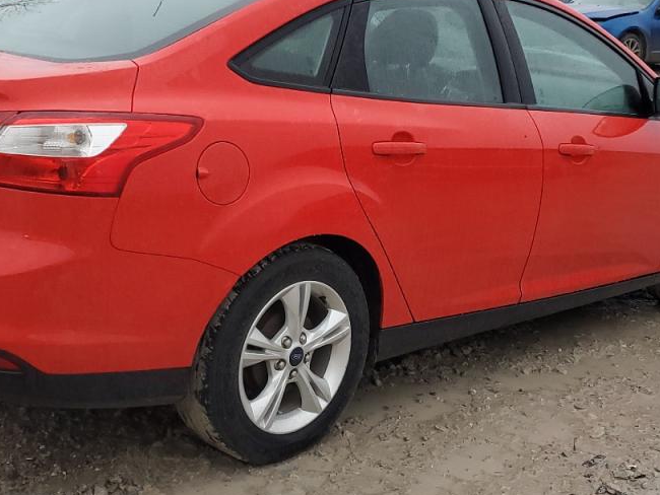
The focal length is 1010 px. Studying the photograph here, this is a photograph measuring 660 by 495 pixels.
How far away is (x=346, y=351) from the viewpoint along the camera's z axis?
3279 mm

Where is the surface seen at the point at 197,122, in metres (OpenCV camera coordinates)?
(-0.36, -0.34, 2.72)

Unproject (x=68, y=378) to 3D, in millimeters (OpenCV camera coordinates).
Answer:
(-683, 342, 2639)

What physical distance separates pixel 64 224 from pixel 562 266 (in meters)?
2.27

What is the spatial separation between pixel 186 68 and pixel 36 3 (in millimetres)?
1017

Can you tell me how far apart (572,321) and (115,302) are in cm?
287

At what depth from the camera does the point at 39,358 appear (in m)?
2.59

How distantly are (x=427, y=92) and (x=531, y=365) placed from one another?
1387mm

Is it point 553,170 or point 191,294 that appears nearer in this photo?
point 191,294

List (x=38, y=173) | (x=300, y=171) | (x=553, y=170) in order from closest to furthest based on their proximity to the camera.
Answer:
(x=38, y=173)
(x=300, y=171)
(x=553, y=170)

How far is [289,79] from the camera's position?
10.0 ft

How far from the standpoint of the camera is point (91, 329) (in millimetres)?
2629

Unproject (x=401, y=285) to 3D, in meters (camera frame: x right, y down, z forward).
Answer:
(0.24, 0.13, 3.41)

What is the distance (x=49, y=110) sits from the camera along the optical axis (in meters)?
2.54

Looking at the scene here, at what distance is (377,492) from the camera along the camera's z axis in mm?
3136

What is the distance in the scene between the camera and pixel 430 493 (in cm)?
316

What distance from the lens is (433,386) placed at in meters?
3.98

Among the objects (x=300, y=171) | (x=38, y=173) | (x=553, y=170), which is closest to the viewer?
(x=38, y=173)

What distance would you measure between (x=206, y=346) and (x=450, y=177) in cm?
109

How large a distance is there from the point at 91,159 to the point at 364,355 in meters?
1.25

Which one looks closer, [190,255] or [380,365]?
[190,255]

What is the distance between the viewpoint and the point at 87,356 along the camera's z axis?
8.68ft

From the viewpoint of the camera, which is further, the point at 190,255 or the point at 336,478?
the point at 336,478
